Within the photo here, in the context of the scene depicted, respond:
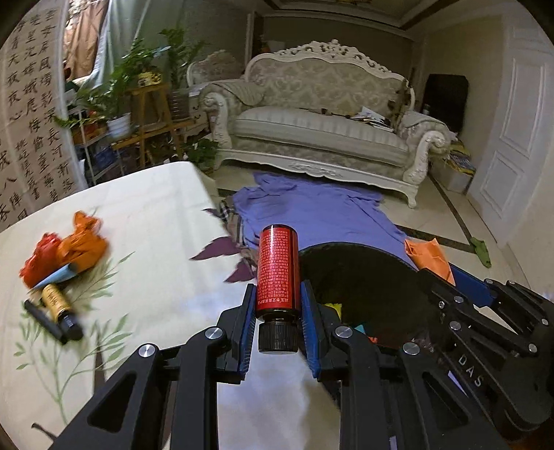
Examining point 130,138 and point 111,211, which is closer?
point 111,211

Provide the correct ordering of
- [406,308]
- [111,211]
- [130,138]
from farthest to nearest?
[130,138] → [406,308] → [111,211]

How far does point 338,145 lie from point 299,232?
68.0cm

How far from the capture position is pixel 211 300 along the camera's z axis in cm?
17.0

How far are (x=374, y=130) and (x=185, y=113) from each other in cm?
125.4

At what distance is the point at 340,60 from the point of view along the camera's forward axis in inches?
64.55

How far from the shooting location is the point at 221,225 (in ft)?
0.798

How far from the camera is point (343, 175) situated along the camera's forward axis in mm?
1528

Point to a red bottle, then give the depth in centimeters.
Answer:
[278,269], 11.2 centimeters

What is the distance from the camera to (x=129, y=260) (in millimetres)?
193

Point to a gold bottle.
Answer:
(58, 307)

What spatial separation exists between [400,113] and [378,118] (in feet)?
0.766

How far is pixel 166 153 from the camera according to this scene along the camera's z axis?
4.329 feet

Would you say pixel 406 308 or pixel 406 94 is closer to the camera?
pixel 406 308

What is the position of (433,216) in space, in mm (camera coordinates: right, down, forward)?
(1231, -79, 1453)

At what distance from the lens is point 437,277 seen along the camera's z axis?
120 millimetres

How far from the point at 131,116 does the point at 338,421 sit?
4.935 feet

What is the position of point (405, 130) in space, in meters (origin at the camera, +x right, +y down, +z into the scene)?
(0.954, -0.712, 1.358)

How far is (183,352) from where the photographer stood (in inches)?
2.48
